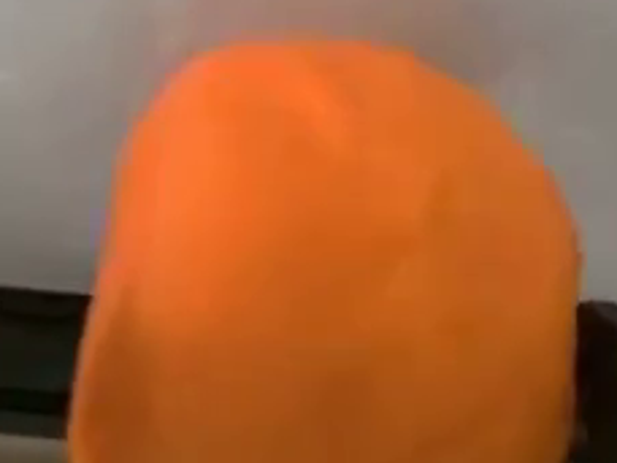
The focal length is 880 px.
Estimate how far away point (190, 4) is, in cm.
14.6
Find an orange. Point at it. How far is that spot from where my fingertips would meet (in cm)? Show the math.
Where the fingertips would meet: pixel (287, 338), depth ≈ 11.0 cm
Orange: pixel (331, 318), depth ≈ 9.6 cm
Ahead = object depth - fingertip depth = 9.6 - 11.0 = -1.4 cm
Right of the fingertips ≈ 0.4 cm
Down from the fingertips ≈ -0.5 cm
Total distance = √(ahead² + right² + down²) = √((-1.4)² + 0.4² + (-0.5)²) = 1.5 cm
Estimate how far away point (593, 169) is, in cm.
16.3
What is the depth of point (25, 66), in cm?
15.0
